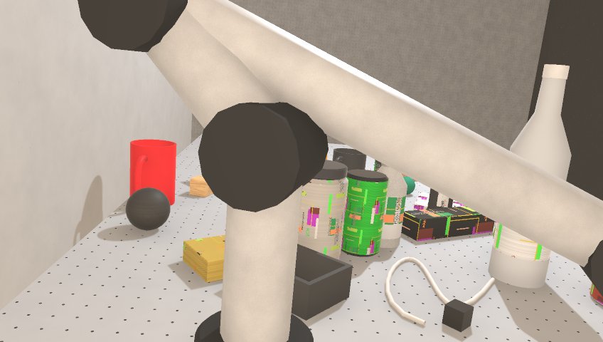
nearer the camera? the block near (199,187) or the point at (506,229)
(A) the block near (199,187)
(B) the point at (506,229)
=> B
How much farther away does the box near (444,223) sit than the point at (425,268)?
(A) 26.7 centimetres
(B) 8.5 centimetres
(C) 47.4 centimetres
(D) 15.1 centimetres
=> D
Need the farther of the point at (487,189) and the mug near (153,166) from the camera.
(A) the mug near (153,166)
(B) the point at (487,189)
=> A
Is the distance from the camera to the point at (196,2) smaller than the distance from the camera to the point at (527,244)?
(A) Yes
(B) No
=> A
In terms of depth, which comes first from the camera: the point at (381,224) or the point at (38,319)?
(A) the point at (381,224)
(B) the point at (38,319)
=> B
